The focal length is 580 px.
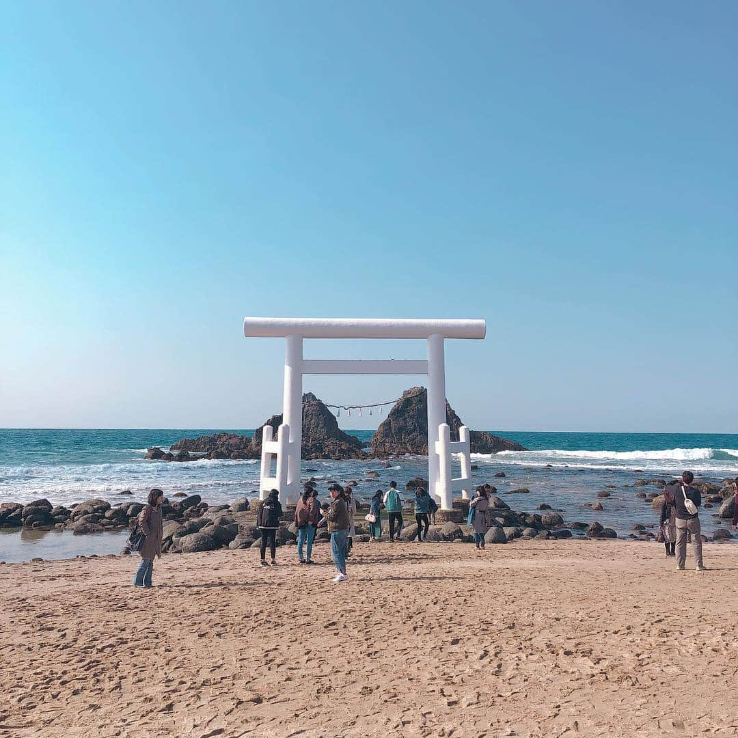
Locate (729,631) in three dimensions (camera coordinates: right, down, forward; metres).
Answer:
(3.92, 2.86, 6.30)

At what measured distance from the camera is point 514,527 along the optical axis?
16906 mm

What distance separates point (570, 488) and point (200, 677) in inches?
1178

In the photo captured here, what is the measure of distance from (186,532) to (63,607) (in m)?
7.46

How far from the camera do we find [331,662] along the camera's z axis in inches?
222

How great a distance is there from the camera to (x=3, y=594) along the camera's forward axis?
9.30 meters

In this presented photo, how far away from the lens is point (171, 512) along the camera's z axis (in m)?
21.2

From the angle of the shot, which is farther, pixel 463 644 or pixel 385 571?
pixel 385 571

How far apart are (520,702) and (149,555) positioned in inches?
256

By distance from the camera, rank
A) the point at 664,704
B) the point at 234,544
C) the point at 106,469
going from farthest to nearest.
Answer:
the point at 106,469
the point at 234,544
the point at 664,704

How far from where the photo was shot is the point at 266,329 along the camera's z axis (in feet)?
52.1

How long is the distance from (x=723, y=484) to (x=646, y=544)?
24801 mm

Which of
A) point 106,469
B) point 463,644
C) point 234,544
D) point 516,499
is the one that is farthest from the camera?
point 106,469

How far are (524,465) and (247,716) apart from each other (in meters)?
49.5

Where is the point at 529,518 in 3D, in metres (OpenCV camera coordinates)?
(5.44, 5.07, 19.58)

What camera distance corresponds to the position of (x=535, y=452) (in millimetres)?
69562

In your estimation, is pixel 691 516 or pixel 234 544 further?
pixel 234 544

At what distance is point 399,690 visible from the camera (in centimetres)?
496

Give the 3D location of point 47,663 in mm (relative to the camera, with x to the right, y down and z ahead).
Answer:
(-3229, 2961, 5816)

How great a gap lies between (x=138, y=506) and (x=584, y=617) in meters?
17.9

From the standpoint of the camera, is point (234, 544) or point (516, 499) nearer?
point (234, 544)

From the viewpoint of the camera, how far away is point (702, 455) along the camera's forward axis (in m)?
63.8

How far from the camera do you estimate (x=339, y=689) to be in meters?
5.01
